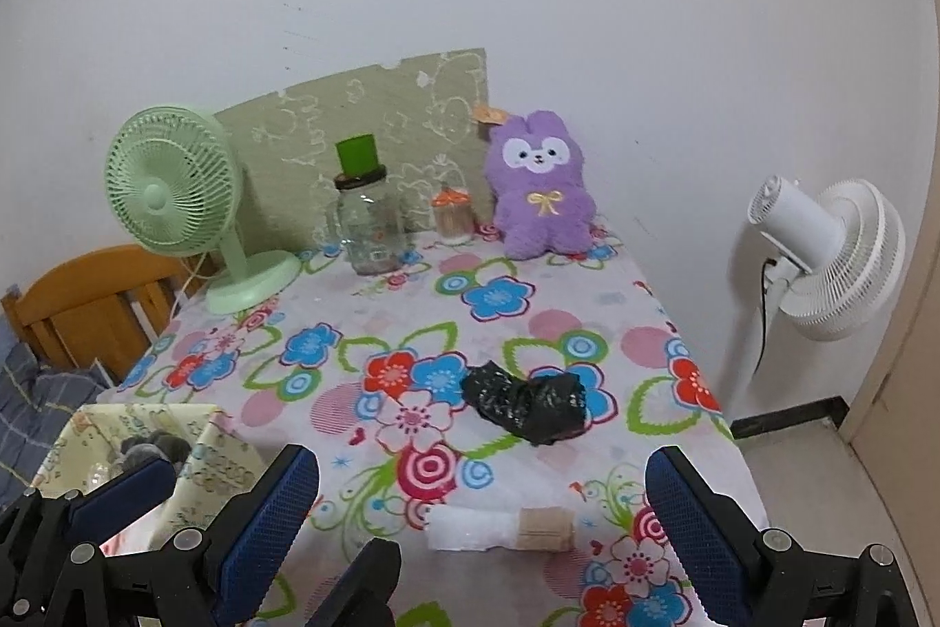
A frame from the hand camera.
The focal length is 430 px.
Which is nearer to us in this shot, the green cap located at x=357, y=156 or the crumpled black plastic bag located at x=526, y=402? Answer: The crumpled black plastic bag is the nearer one.
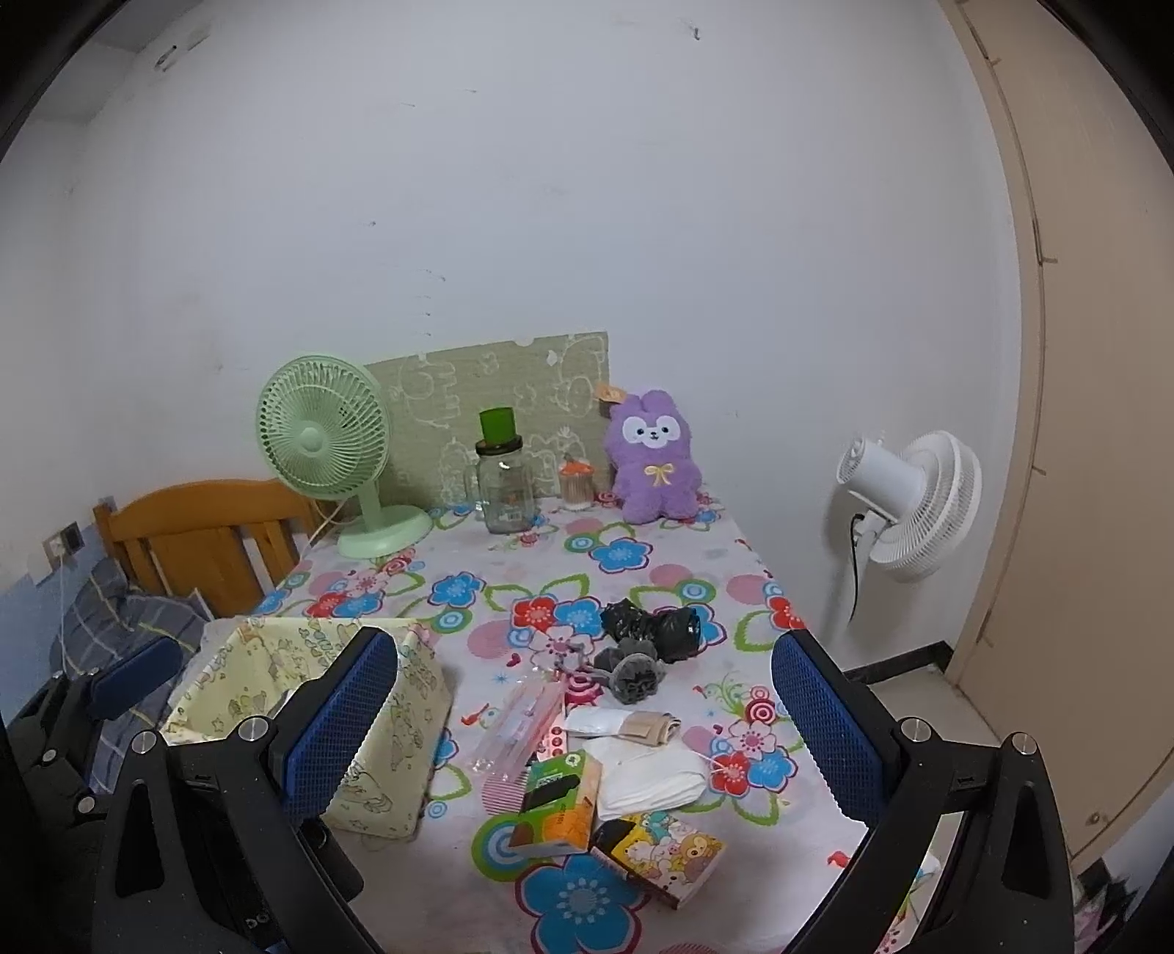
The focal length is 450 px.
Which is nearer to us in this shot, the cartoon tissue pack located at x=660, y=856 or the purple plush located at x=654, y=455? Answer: The cartoon tissue pack is the nearer one.
